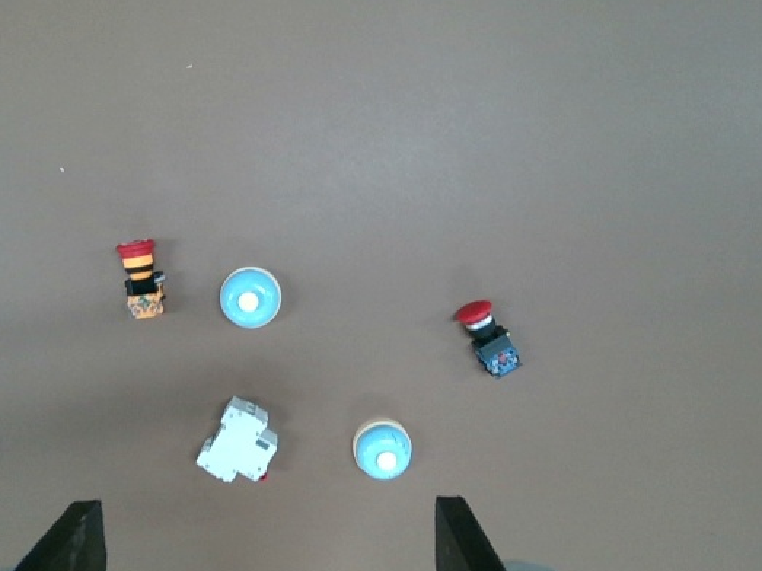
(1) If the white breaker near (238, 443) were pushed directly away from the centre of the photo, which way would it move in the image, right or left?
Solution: Left.
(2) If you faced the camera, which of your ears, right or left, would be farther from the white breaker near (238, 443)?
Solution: Left.
